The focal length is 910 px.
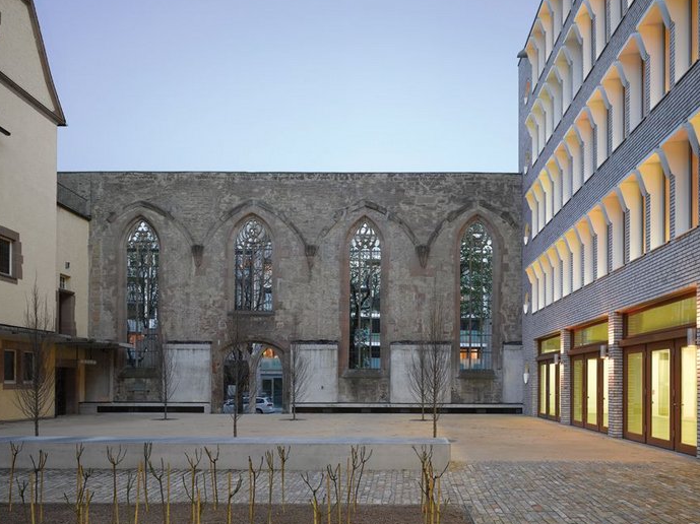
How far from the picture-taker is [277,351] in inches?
1616

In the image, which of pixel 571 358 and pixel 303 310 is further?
pixel 303 310

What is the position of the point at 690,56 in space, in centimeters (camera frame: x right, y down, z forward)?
(671, -406, 1786)

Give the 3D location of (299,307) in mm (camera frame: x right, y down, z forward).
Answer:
(-2296, 2042, 40911)

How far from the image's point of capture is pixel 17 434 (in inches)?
943

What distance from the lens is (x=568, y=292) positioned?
98.3 feet

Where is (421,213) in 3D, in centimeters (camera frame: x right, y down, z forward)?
(324, -220, 4131)

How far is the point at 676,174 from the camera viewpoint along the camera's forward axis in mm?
18688

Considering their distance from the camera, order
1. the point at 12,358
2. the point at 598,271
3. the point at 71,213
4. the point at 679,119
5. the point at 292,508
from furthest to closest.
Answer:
the point at 71,213 > the point at 12,358 > the point at 598,271 > the point at 679,119 > the point at 292,508

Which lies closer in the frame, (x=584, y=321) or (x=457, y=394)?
(x=584, y=321)

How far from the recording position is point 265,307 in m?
41.3

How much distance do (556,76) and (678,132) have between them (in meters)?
13.9

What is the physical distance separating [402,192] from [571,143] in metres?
13.6

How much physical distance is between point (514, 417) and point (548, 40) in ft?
48.3

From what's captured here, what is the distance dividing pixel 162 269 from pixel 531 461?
26854 mm

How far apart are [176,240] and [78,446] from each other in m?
25.9

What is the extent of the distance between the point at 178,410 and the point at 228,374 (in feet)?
47.3

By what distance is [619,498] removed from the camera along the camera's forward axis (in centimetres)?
1252

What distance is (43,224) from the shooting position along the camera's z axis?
33510mm

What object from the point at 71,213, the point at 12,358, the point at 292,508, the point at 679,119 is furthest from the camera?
the point at 71,213

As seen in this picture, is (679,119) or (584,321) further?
(584,321)

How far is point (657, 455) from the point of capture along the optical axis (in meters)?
18.4

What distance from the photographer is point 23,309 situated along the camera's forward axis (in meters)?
31.6
